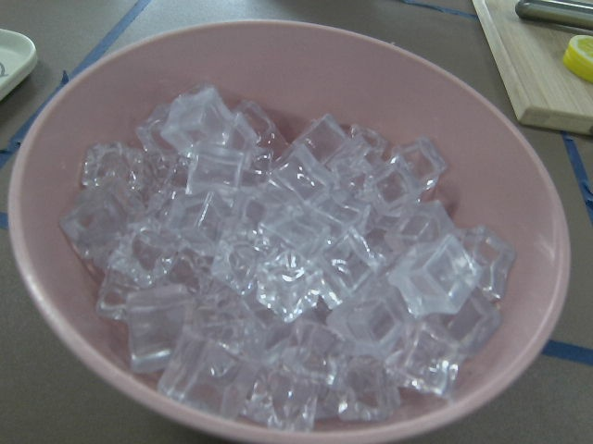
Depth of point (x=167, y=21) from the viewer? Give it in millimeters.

399 millimeters.

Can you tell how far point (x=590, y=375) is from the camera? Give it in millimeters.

230 millimeters.

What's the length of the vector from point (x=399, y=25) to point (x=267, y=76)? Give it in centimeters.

27.7 centimeters.

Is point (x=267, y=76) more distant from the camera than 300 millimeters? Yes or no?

No.

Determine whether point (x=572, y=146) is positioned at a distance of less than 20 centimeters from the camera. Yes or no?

No.

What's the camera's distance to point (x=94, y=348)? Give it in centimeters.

11.4 centimeters.

